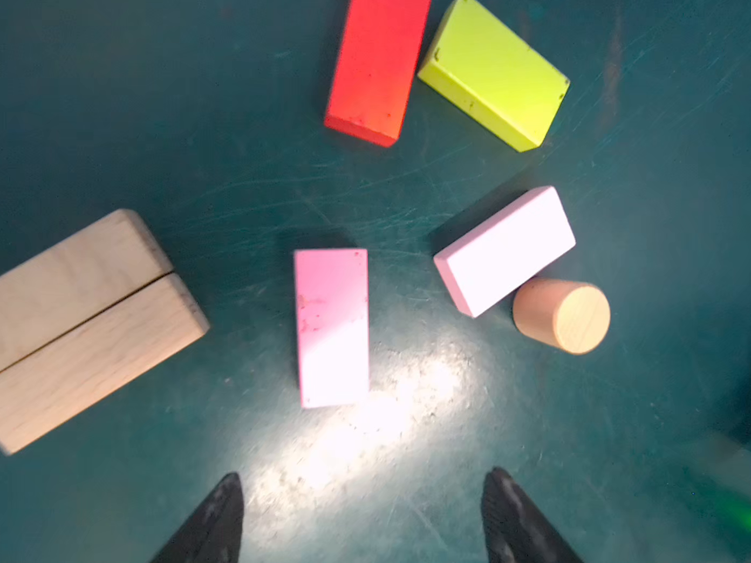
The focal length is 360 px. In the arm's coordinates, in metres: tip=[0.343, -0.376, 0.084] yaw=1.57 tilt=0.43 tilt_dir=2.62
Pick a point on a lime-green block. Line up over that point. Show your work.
Lime-green block: at (486, 71)
Spot straight below the gripper: (329, 390)
Error right in the picture ~ 0.067 m
Error up in the picture ~ 0.121 m
Picture right, in the arm's axes = (cos(yaw), sin(yaw)) = (cos(1.57), sin(1.57)) = (0.001, 1.000)
Picture up, in the arm's axes = (-sin(yaw), cos(yaw)) = (-1.000, 0.001)
Move = error right * picture right + error up * picture up = 0.067 * (0.001, 1.000) + 0.121 * (-1.000, 0.001) = (-0.121, 0.067) m
Target = tip + move = (0.343, -0.376) + (-0.121, 0.067) = (0.222, -0.309) m
Distance to move = sqrt((-0.121)**2 + 0.067**2) = 0.138 m
Lined up to begin with (within 0.02 m)? 0.138 >= 0.02, so no
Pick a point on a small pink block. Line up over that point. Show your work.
Small pink block: at (523, 238)
Spot straight below the gripper: (329, 390)
Error right in the picture ~ 0.087 m
Error up in the picture ~ 0.057 m
Picture right, in the arm's axes = (cos(yaw), sin(yaw)) = (cos(1.57), sin(1.57)) = (0.001, 1.000)
Picture up, in the arm's axes = (-sin(yaw), cos(yaw)) = (-1.000, 0.001)
Move = error right * picture right + error up * picture up = 0.087 * (0.001, 1.000) + 0.057 * (-1.000, 0.001) = (-0.057, 0.087) m
Target = tip + move = (0.343, -0.376) + (-0.057, 0.087) = (0.286, -0.289) m
Distance to move = sqrt((-0.057)**2 + 0.087**2) = 0.104 m
Lined up to begin with (within 0.02 m)? 0.104 >= 0.02, so no
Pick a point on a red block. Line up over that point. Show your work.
Red block: at (389, 1)
Spot straight below the gripper: (329, 390)
Error right in the picture ~ 0.024 m
Error up in the picture ~ 0.141 m
Picture right, in the arm's axes = (cos(yaw), sin(yaw)) = (cos(1.57), sin(1.57)) = (0.001, 1.000)
Picture up, in the arm's axes = (-sin(yaw), cos(yaw)) = (-1.000, 0.001)
Move = error right * picture right + error up * picture up = 0.024 * (0.001, 1.000) + 0.141 * (-1.000, 0.001) = (-0.141, 0.024) m
Target = tip + move = (0.343, -0.376) + (-0.141, 0.024) = (0.202, -0.352) m
Distance to move = sqrt((-0.141)**2 + 0.024**2) = 0.143 m
Lined up to begin with (within 0.02 m)? 0.143 >= 0.02, so no
